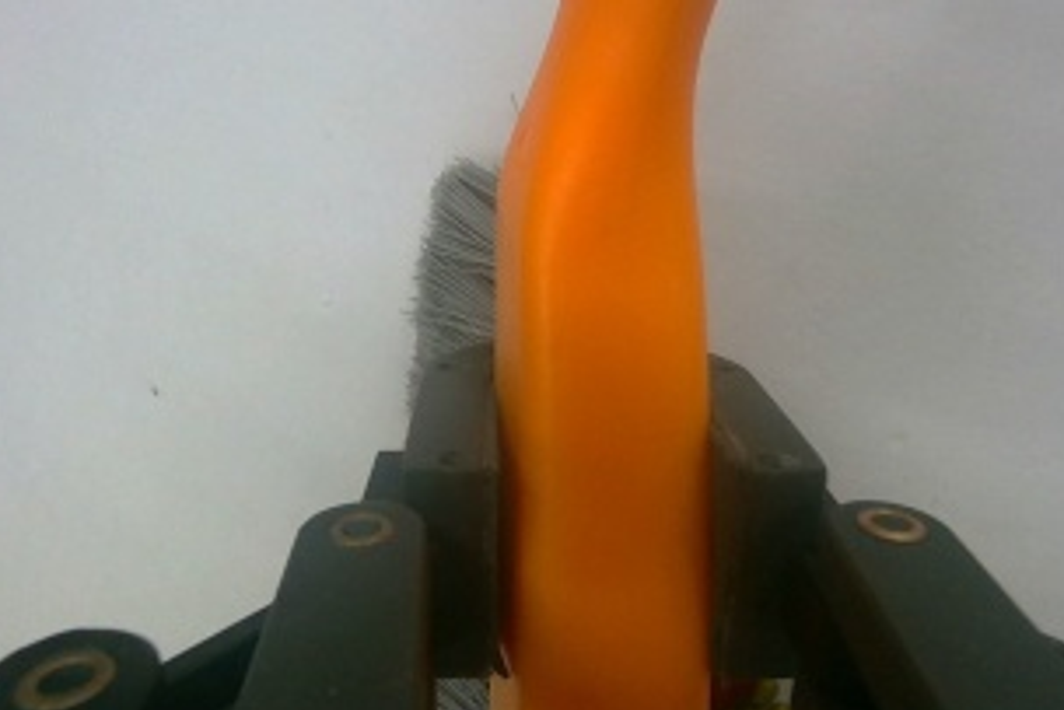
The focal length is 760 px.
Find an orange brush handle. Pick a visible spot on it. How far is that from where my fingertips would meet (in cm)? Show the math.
Where the fingertips would meet: pixel (584, 463), depth ~ 11.2 cm
Orange brush handle: pixel (603, 393), depth ~ 7.8 cm
Ahead = object depth - fingertip depth = 7.8 - 11.2 = -3.4 cm
Right of the fingertips ~ -0.1 cm
Down from the fingertips ~ -0.9 cm
Distance = sqrt(ahead**2 + right**2 + down**2) = sqrt((-3.4)**2 + (-0.1)**2 + (-0.9)**2) = 3.5 cm
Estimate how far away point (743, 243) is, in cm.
12.9
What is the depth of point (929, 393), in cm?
11.8
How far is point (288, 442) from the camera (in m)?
0.155
